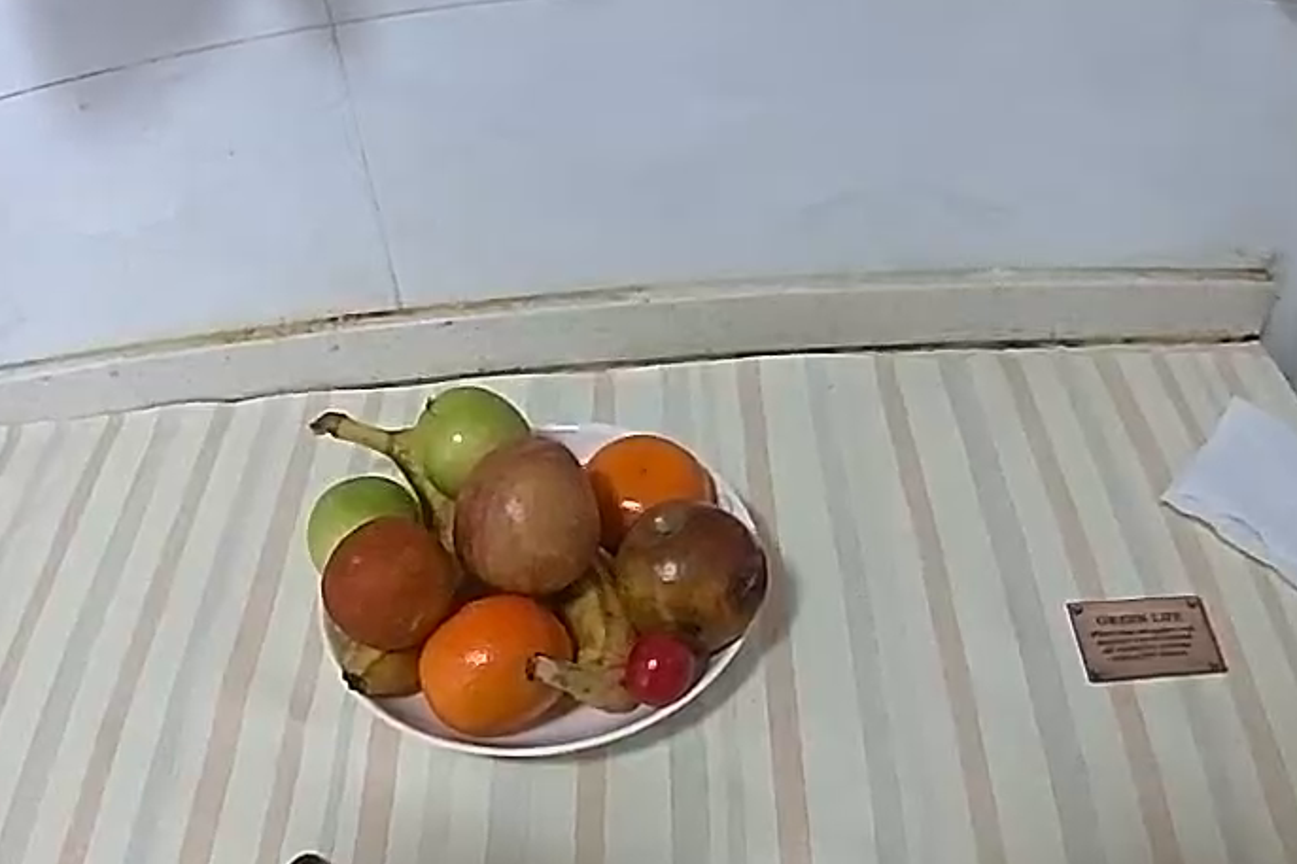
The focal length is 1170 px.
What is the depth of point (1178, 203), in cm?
59.8
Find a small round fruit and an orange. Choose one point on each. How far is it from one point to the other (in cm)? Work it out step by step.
Small round fruit: at (392, 581), depth: about 47.7 cm
Orange: at (475, 666), depth: about 47.2 cm
Gap in the image plane: about 4.9 cm
Depth gap = 47.7 - 47.2 = 0.5 cm
Straight-line distance = sqrt(gap in the image plane^2 + depth gap^2) = sqrt(4.9^2 + 0.5^2) = 4.9 cm
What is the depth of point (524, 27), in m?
0.547
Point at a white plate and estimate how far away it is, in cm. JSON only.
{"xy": [581, 726], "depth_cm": 49.9}
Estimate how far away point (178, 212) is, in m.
0.631
